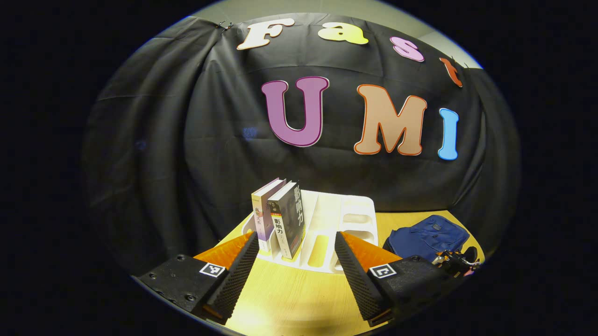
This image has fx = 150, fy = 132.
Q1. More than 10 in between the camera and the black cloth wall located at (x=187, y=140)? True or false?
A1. true

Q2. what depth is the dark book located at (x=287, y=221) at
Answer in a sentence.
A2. The dark book located at (x=287, y=221) lies at roughly 14.5 in from the camera.

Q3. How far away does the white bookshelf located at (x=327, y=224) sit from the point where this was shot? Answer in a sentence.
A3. From the viewpoint of this photo, the white bookshelf located at (x=327, y=224) is 19.4 in away.

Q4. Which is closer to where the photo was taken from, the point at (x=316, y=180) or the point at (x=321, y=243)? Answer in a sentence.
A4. Comparing the point at (x=316, y=180) with the point at (x=321, y=243), the nearer to the camera is the point at (x=321, y=243).

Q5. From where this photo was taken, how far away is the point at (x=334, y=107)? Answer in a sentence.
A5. The point at (x=334, y=107) has a depth from the camera of 18.8 in.

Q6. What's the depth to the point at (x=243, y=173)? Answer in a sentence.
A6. The point at (x=243, y=173) is at a depth of 24.6 in.

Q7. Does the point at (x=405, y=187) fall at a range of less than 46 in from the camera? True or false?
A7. true

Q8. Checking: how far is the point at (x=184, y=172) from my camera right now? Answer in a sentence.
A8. The point at (x=184, y=172) lies at roughly 20.0 in from the camera.

